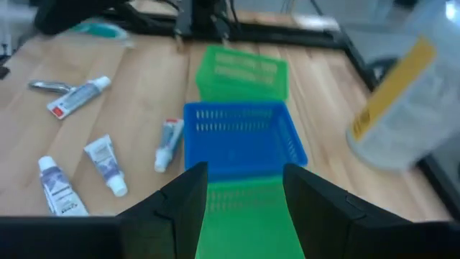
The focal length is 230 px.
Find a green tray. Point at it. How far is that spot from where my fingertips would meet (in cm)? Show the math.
Where the fingertips would meet: at (251, 171), depth ≈ 10.9 cm
Green tray: at (240, 75), depth ≈ 46.3 cm
Ahead = object depth − fingertip depth = 46.3 − 10.9 = 35.4 cm
Right of the fingertips ≈ 1.3 cm
Down from the fingertips ≈ -12.8 cm
Total distance = √(ahead² + right² + down²) = √(35.4² + 1.3² + (-12.8)²) = 37.7 cm
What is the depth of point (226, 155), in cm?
35.1
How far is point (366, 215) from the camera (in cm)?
6.1
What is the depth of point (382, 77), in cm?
52.7
